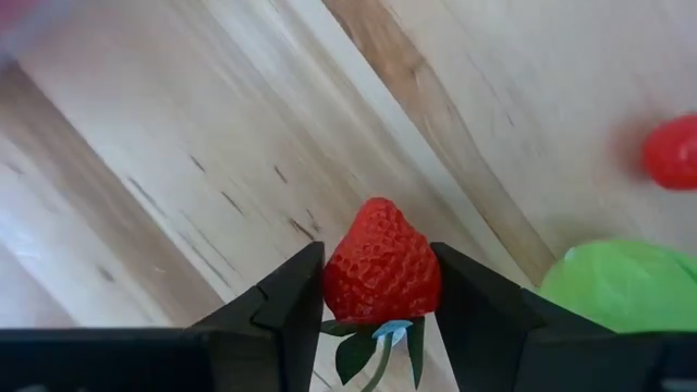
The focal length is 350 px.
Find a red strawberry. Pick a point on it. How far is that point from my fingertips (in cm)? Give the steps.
Where the fingertips would meet: pixel (384, 261), depth: about 11.0 cm
Red strawberry: pixel (383, 268), depth: about 8.7 cm
Ahead = object depth - fingertip depth = 8.7 - 11.0 = -2.3 cm
Right of the fingertips: about -0.2 cm
Down from the fingertips: about -0.2 cm
Straight-line distance = sqrt(ahead^2 + right^2 + down^2) = sqrt((-2.3)^2 + (-0.2)^2 + (-0.2)^2) = 2.3 cm
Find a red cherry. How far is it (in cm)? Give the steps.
Pixel: (669, 152)
Opposite edges: (669, 122), (669, 188)
Size in the image = 188 - 122 = 66 px
True size: about 2.0 cm
Depth = focal length * true size / size in the image = 350 * 2.0 / 66 = 10.6 cm
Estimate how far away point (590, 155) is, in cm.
12.1
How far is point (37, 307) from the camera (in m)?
0.118
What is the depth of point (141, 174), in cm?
11.5
